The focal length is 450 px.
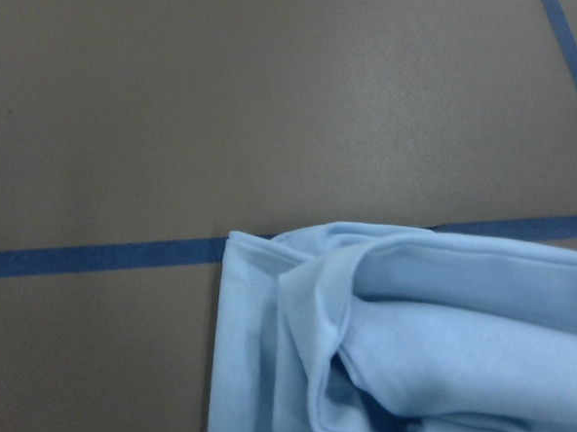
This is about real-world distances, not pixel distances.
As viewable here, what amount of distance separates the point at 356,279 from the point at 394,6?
0.481 feet

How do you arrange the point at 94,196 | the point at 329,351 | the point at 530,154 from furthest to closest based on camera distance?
the point at 530,154, the point at 94,196, the point at 329,351

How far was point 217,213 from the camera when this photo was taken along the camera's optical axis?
18.4 cm

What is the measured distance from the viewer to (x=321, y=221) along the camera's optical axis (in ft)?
0.608

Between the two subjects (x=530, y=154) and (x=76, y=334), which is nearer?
(x=76, y=334)

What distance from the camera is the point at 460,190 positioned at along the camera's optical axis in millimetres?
195

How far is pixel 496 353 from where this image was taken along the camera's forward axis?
0.143 meters

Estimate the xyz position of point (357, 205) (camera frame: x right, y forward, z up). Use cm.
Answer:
(2.9, 18.9, 0.4)

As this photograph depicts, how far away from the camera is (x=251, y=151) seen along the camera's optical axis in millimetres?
194

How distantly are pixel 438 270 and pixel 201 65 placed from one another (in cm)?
13.7

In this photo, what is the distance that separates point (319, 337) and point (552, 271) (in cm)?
9.1

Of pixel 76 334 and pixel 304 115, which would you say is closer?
pixel 76 334

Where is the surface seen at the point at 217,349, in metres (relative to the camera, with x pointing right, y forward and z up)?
(-0.026, 0.165, -0.049)

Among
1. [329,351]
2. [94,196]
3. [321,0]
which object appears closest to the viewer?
[329,351]

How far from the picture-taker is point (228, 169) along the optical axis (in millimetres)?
191

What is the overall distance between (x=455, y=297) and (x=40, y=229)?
160mm

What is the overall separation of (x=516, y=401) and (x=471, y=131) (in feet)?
0.383

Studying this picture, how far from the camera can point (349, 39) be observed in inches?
8.56

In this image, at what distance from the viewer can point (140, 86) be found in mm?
202

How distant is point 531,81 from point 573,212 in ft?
0.224

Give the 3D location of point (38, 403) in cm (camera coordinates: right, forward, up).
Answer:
(-8.6, 15.6, -6.4)

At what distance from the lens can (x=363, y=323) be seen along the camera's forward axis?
15.4cm
